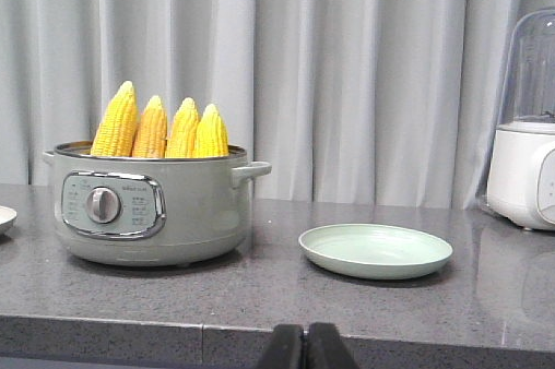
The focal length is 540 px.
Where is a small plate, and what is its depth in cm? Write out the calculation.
Location: (376, 251)
Edges: (305, 251), (451, 251)
Apparent size = 451 - 305 = 146 px
True size ~ 18.7 cm
Distance from the camera = focal length * true size / apparent size = 540 * 18.7 / 146 = 69.2 cm
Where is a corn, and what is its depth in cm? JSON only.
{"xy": [114, 139], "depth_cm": 72.0}
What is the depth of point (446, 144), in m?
1.074
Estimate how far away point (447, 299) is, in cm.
59.9
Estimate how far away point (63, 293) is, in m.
0.570
